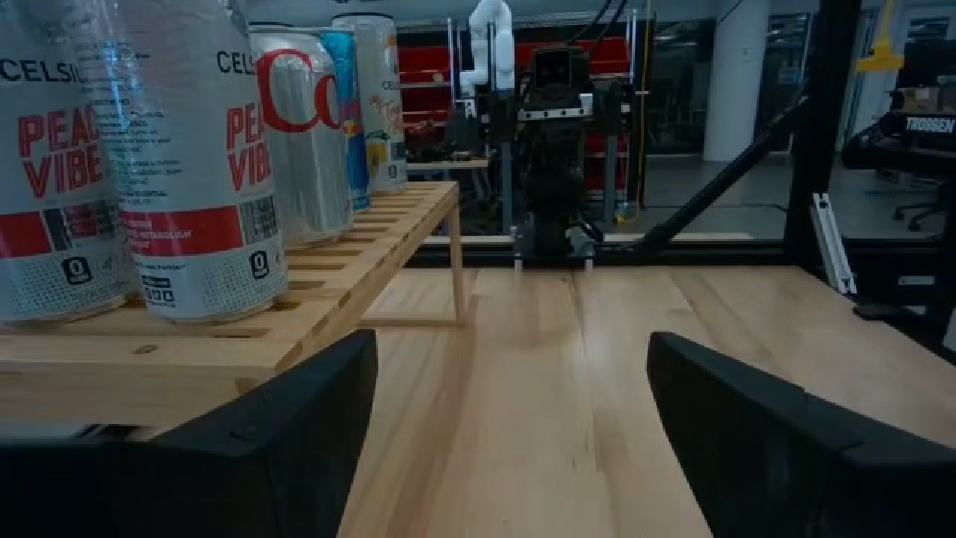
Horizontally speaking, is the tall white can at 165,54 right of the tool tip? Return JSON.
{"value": false}

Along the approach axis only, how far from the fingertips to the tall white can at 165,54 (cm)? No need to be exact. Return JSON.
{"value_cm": 8}

